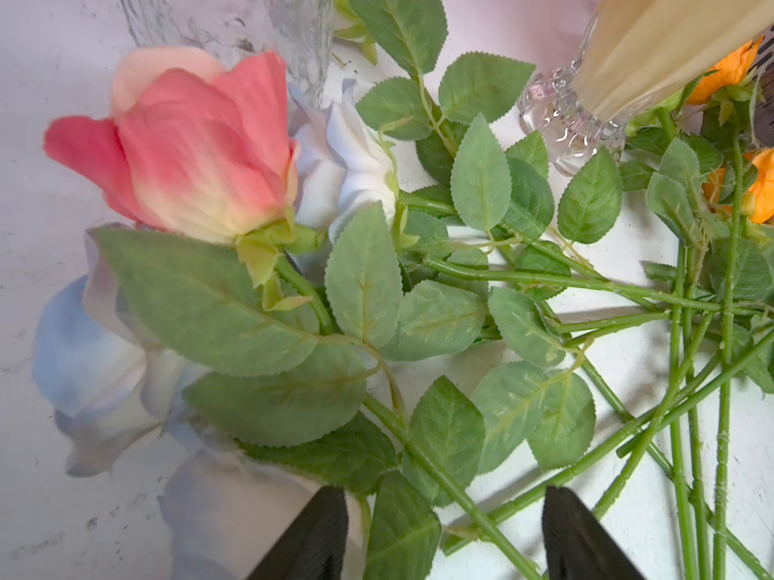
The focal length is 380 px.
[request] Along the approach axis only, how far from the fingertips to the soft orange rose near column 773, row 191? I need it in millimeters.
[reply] 242
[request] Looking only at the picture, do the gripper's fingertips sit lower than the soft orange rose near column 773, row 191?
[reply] yes
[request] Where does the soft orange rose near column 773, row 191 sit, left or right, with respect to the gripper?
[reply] right
